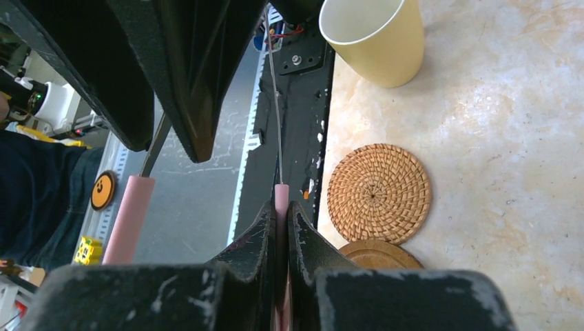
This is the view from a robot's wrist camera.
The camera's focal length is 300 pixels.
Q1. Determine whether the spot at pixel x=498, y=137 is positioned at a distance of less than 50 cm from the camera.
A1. yes

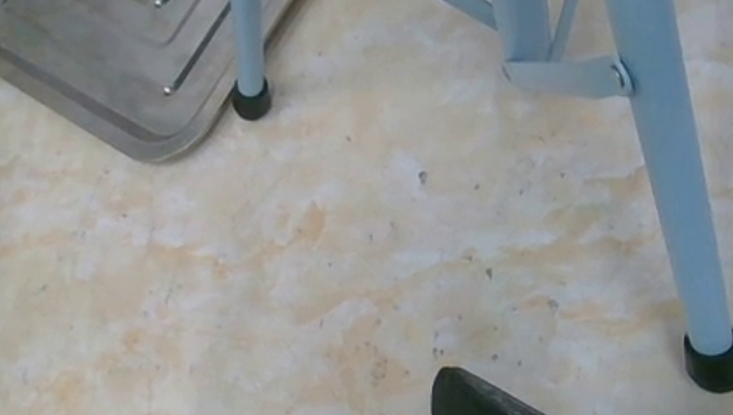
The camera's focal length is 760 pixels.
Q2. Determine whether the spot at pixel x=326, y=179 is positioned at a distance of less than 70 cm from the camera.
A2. yes

